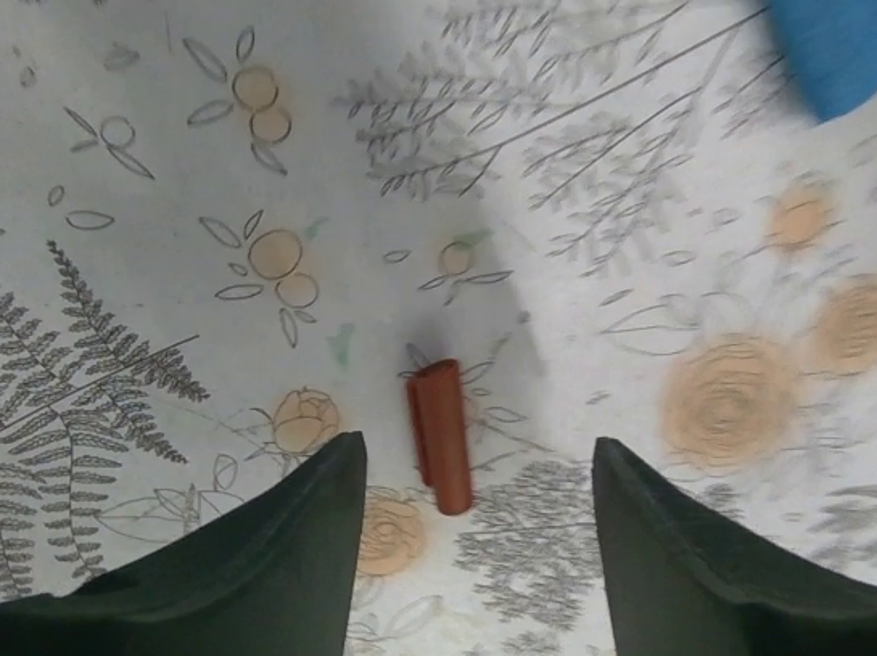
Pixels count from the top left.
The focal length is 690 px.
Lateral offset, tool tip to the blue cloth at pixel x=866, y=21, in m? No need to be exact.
0.08m to the right.

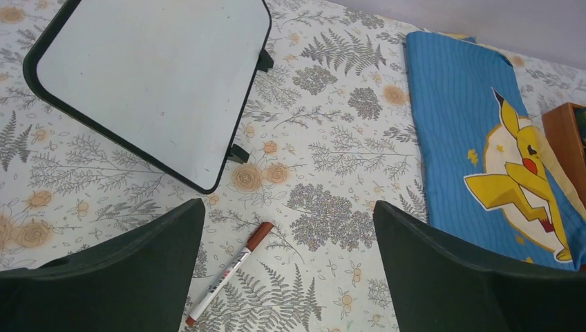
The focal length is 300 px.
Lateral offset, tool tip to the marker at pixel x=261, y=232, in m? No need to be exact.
0.04m to the left.

